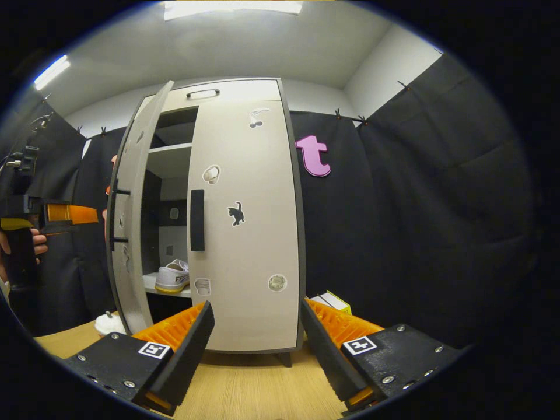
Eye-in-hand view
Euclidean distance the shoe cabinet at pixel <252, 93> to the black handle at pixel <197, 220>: 49.1 cm
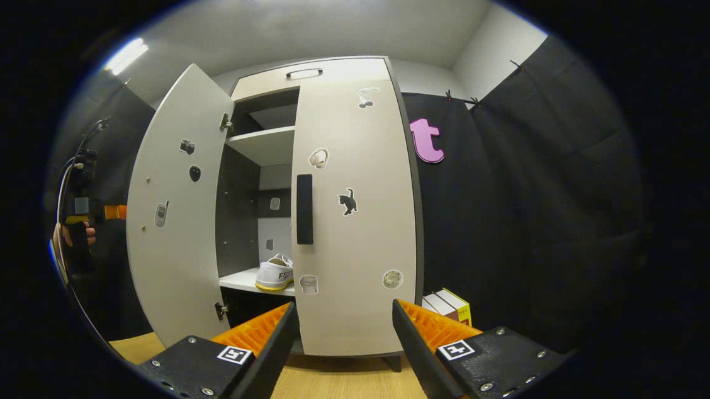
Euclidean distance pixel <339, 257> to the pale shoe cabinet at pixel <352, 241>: 4.5 cm
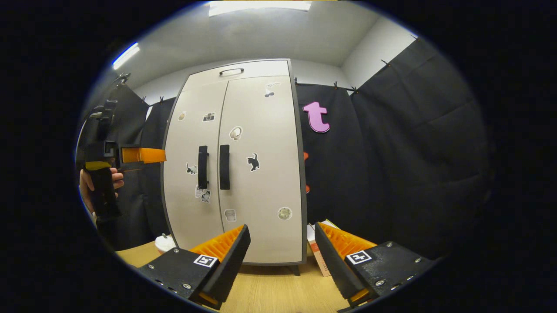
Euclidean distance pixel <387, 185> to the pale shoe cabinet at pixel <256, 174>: 83.3 cm
